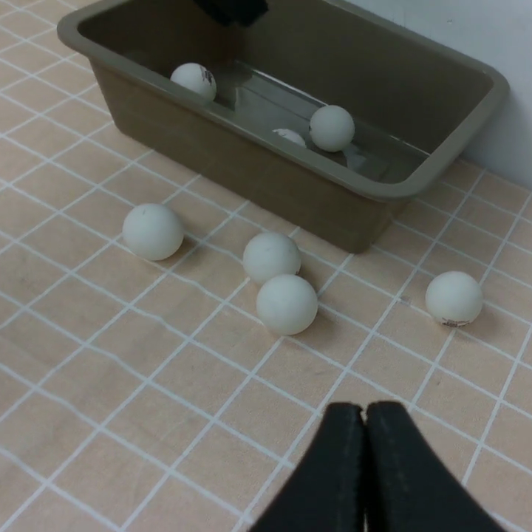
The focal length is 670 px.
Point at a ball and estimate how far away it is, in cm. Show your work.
Position in the image: (153, 230)
Endpoints: (123, 232), (183, 232)
Apparent size = 183 - 123 = 60 px
Physical size ≈ 3.9 cm
Distance from the camera = focal length · physical size / apparent size = 670 · 3.9 / 60 = 43.5 cm
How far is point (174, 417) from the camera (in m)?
0.39
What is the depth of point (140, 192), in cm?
51.8
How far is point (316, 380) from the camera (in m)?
0.43
